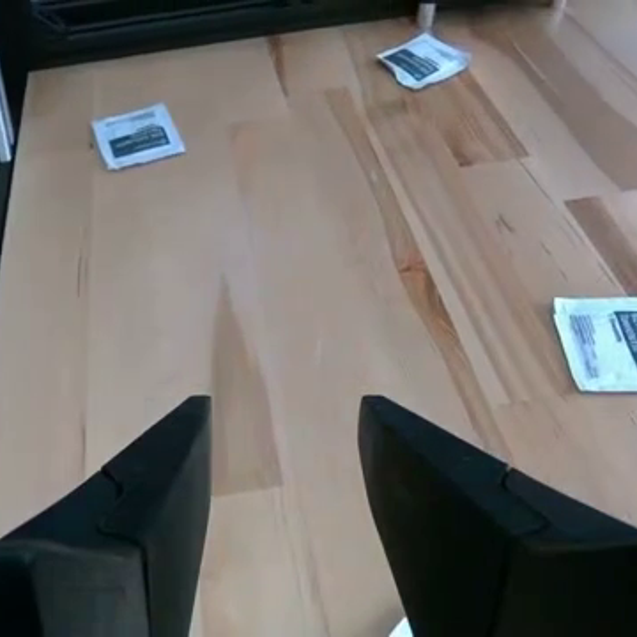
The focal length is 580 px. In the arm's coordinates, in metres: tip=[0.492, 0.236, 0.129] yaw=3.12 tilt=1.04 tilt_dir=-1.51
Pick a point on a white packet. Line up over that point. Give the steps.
White packet: at (630, 351)
Spot straight below the gripper: (319, 586)
Gap right in the image: about 0.147 m
Gap up in the image: about 0.094 m
Image right, in the arm's axes = (cos(yaw), sin(yaw)) = (cos(3.12), sin(3.12)) = (-1.000, 0.022)
Image up, in the arm's axes = (-sin(yaw), cos(yaw)) = (-0.022, -1.000)
Move = gap right * image right + gap up * image up = 0.147 * (-1.000, 0.022) + 0.094 * (-0.022, -1.000) = (-0.149, -0.091) m
Target = tip + move = (0.492, 0.236) + (-0.149, -0.091) = (0.343, 0.145) m
Length of the move = sqrt((-0.149)^2 + (-0.091)^2) = 0.175 m
Lined up before moving (within 0.02 m)? 0.175 >= 0.02, so no
